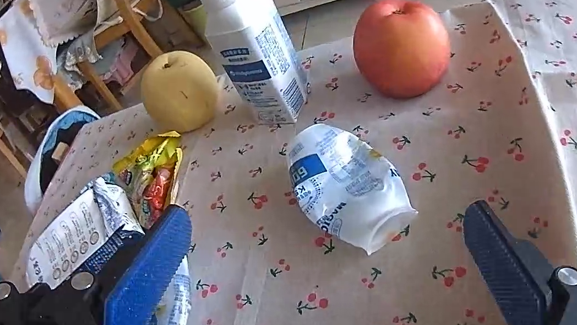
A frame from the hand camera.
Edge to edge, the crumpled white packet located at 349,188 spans 0.061 meters.
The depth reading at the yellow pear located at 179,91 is 0.293 meters.
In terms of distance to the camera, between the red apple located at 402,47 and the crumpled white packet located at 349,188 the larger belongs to the red apple.
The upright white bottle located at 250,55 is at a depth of 0.241 meters.
